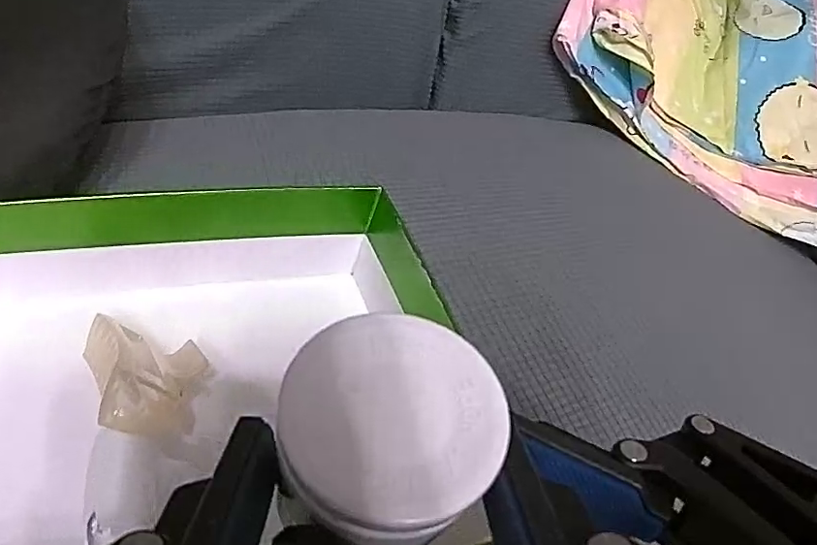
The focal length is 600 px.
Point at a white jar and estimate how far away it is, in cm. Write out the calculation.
Pixel: (395, 417)
Edge pixels: (289, 364), (484, 492)
Size in pixels = sqrt((484 - 289)^2 + (492 - 364)^2) = 233 px
Actual size: about 3.8 cm
Distance from the camera = focal length * actual size / size in pixels = 600 * 3.8 / 233 = 9.8 cm
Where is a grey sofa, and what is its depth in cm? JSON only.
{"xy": [628, 330], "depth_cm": 41.7}
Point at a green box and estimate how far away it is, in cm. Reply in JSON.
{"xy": [134, 213], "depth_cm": 27.3}
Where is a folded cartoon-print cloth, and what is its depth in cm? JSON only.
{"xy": [744, 78], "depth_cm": 68.9}
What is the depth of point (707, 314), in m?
0.471
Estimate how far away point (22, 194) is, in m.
0.278
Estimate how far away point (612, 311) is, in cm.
42.6
